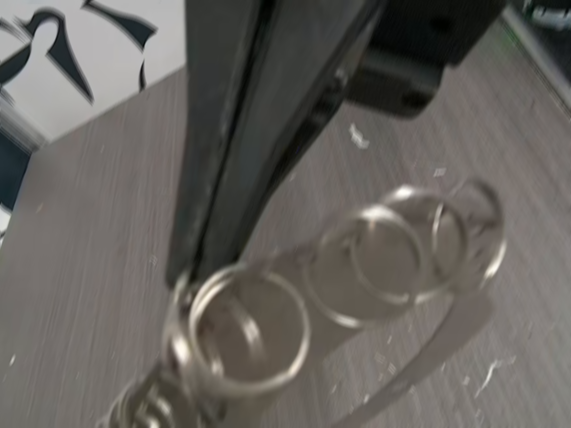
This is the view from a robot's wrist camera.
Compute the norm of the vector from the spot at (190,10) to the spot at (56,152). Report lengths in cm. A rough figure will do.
About 74 cm
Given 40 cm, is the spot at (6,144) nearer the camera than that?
No
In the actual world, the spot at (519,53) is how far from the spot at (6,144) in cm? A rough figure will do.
About 79 cm
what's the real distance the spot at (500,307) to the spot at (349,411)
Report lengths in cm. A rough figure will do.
About 12 cm
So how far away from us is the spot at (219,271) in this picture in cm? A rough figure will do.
About 9 cm
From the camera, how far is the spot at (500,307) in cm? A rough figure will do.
About 31 cm
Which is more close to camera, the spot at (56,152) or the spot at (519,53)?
The spot at (519,53)
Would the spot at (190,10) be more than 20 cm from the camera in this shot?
No
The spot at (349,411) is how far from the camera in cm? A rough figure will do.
About 31 cm
